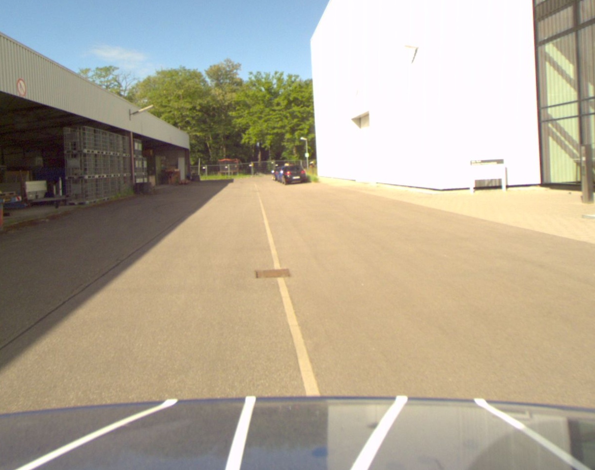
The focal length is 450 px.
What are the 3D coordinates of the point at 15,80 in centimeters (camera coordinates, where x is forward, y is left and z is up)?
(1235, 868, 469)

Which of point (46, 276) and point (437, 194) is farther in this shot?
point (437, 194)

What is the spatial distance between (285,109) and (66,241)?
54.4 meters

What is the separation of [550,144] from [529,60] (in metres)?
3.25

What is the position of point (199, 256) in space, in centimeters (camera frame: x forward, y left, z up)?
(851, 192, -37)

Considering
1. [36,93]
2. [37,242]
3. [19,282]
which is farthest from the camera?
[36,93]

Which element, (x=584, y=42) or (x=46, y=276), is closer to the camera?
(x=46, y=276)

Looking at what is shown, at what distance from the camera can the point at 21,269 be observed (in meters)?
7.22

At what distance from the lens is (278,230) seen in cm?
1170

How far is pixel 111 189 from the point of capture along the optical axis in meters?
21.9

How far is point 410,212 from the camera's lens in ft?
43.8

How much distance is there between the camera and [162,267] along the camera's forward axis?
24.5 ft

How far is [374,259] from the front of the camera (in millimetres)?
7884

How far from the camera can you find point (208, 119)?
73.7 metres

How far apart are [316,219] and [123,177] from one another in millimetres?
15247

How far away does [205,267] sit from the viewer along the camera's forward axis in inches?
296

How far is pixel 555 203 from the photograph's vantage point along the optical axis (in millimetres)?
13731

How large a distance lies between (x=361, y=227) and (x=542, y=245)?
4.20m

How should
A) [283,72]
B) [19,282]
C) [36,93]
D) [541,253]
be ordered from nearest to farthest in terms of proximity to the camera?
[19,282] < [541,253] < [36,93] < [283,72]

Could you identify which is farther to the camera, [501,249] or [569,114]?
[569,114]

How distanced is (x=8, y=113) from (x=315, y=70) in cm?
3082

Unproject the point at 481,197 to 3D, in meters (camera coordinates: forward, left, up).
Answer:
(16.47, -6.32, 1.41)

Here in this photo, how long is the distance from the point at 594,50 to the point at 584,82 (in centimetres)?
123
